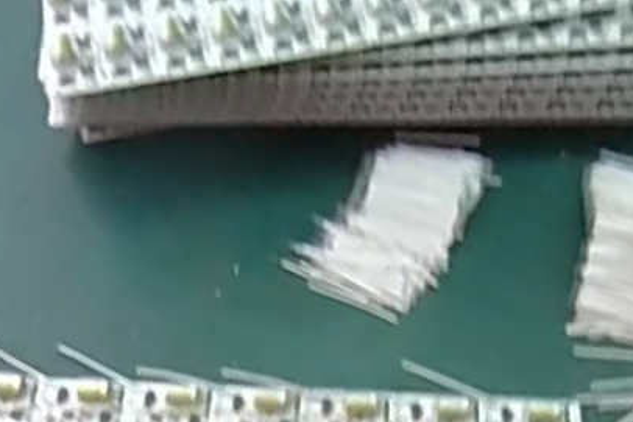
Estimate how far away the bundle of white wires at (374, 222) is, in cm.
44.6
